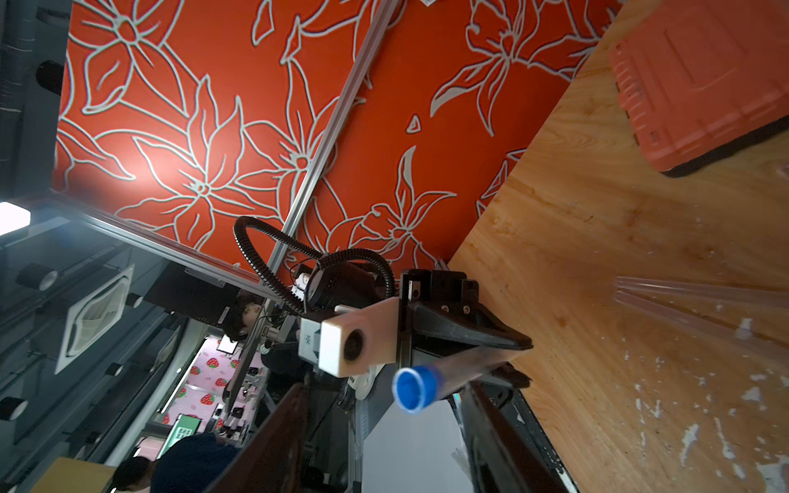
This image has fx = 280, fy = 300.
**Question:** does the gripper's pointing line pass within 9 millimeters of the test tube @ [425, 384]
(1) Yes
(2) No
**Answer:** (2) No

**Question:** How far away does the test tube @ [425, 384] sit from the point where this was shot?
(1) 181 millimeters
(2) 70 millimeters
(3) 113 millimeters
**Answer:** (3) 113 millimeters

